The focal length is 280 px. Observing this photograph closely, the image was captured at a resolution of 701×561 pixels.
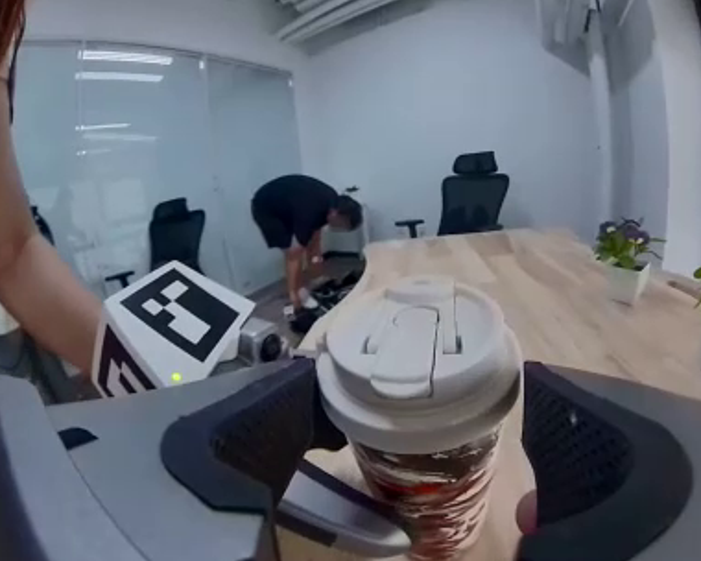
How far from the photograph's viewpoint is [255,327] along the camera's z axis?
0.171 meters

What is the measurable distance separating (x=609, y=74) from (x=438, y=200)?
178.7 centimetres

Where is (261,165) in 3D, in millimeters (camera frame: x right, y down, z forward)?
(-1017, -1221, 2886)

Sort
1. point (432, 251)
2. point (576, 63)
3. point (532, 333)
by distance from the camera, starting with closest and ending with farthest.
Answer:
point (532, 333), point (432, 251), point (576, 63)

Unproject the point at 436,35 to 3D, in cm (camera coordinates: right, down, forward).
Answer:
(70.3, -224.5, 187.5)

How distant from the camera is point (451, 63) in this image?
190.7cm

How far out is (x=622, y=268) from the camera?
33.3 cm

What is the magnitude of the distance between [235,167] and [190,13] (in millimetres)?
1554

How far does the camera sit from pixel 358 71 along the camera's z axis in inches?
97.69

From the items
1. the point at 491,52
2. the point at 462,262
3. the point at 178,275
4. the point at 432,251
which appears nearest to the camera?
the point at 178,275

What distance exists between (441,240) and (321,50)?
3144mm

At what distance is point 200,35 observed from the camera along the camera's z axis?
191.6cm

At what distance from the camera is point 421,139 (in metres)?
2.355

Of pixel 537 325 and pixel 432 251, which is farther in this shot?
pixel 432 251

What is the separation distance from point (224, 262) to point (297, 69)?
2472 millimetres

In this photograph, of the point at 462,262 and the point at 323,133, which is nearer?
the point at 462,262

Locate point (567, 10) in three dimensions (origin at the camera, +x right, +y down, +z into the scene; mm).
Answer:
(1244, -1610, 852)

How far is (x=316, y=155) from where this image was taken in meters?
3.215

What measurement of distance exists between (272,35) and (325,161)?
5.370ft

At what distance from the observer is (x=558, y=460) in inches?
2.44

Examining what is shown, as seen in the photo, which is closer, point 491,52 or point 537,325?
point 537,325

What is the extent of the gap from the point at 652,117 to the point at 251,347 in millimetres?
1858

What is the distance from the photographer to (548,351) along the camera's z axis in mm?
320
